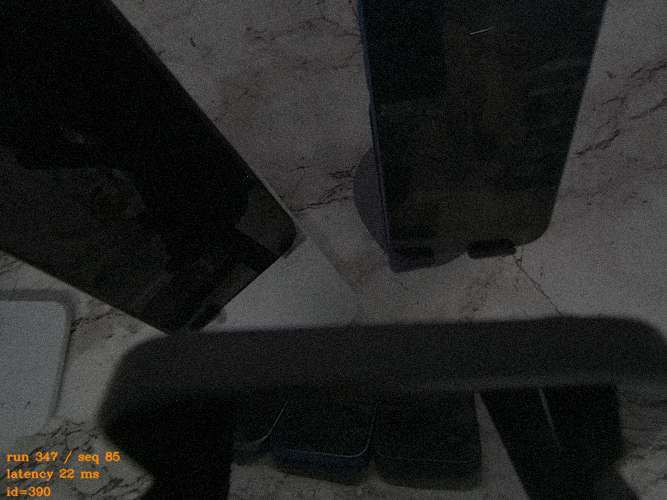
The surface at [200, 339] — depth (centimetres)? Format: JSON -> {"answer_cm": 6}
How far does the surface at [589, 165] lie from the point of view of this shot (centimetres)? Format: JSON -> {"answer_cm": 21}
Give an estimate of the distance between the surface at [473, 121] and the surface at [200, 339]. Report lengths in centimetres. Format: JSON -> {"answer_cm": 11}
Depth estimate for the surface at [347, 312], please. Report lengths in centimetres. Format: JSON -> {"answer_cm": 21}
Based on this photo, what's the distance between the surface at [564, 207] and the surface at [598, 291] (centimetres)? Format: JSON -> {"answer_cm": 5}
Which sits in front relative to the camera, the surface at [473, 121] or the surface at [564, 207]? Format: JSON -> {"answer": "surface at [473, 121]"}
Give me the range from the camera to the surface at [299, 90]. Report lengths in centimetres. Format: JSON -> {"answer_cm": 25}
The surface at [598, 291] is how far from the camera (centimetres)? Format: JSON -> {"answer_cm": 20}
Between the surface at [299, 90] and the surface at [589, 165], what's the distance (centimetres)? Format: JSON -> {"answer_cm": 19}
